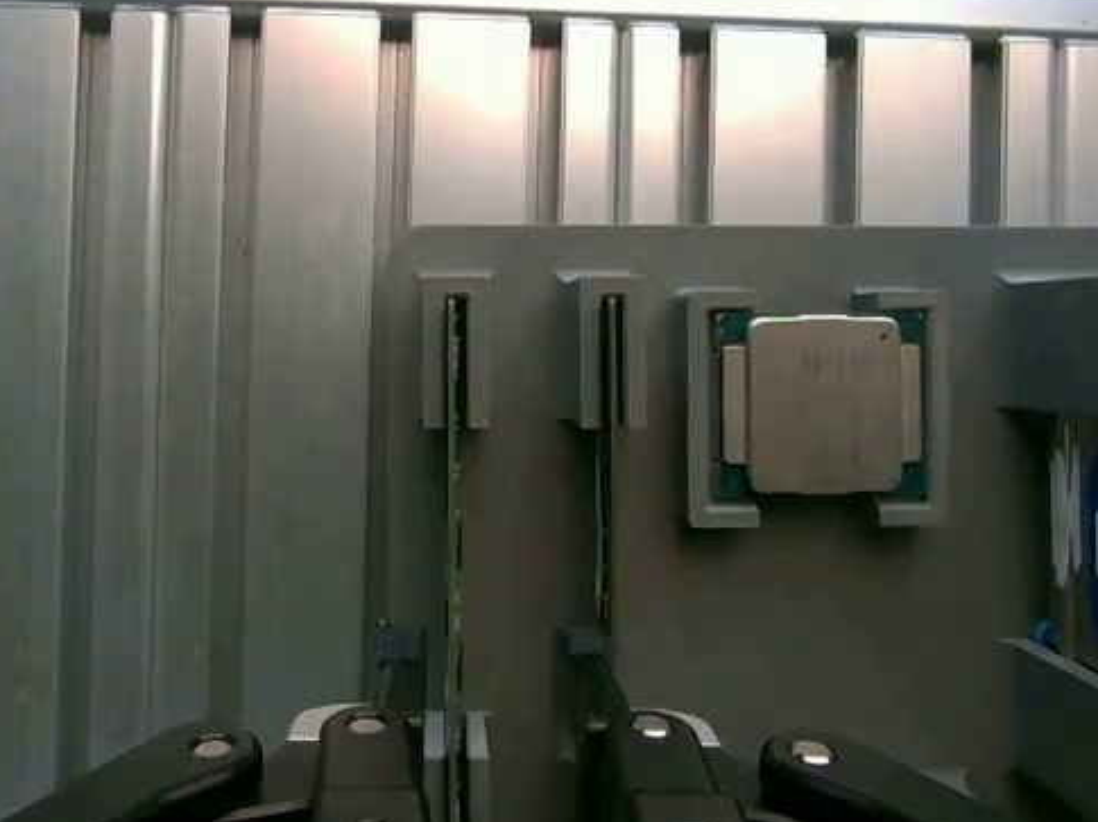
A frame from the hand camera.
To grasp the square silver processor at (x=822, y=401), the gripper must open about 1.5in.
